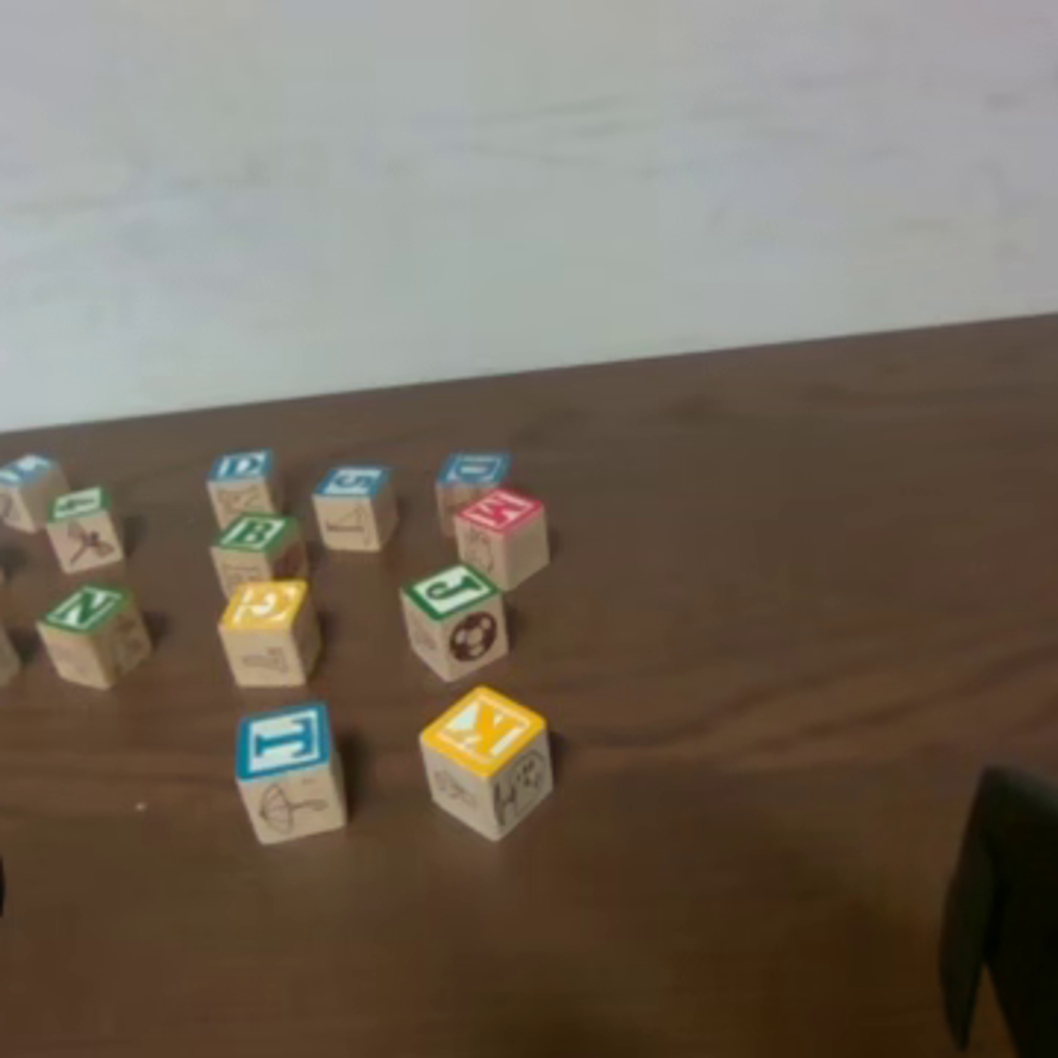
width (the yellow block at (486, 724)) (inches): 1.1
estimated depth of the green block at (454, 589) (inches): 14.5
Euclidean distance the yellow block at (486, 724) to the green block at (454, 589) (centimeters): 7.6
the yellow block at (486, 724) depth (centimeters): 30.4
